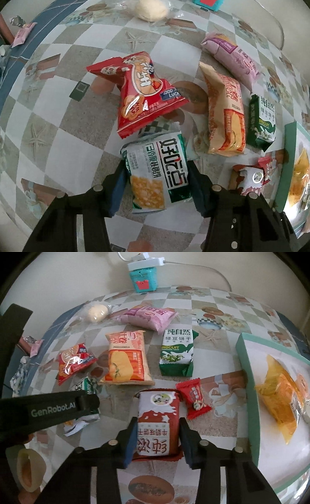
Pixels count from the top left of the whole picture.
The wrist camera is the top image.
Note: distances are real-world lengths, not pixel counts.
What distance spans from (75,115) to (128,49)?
0.11 metres

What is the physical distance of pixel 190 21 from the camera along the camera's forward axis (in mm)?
188

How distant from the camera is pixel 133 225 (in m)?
0.11

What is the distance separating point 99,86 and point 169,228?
18.5 centimetres

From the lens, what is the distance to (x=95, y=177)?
120 mm

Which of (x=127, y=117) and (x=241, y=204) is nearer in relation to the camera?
(x=241, y=204)

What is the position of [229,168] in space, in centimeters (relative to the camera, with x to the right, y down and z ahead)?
(9.1, 5.1, 13.5)

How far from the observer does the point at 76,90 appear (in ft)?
0.45

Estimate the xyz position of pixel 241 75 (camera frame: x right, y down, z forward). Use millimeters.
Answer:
(119, -71, 142)

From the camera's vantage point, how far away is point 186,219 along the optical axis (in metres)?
0.12

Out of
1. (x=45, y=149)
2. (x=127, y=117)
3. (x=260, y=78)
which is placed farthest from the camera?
(x=260, y=78)

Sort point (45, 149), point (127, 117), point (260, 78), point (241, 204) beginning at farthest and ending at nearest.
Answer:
1. point (260, 78)
2. point (45, 149)
3. point (127, 117)
4. point (241, 204)

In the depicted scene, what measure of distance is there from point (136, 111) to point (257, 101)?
0.16 m

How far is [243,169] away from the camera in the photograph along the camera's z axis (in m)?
0.12

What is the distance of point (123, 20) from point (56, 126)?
8.13 inches

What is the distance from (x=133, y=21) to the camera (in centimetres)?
17.4

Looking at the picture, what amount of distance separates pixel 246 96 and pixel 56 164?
27.5 cm

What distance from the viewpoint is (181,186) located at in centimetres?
9.9

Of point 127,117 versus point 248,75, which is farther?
point 248,75

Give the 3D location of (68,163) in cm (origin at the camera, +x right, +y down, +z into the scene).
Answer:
(-9.8, 4.2, 11.9)

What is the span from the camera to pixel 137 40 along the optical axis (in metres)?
0.16

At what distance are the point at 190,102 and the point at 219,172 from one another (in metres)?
0.09
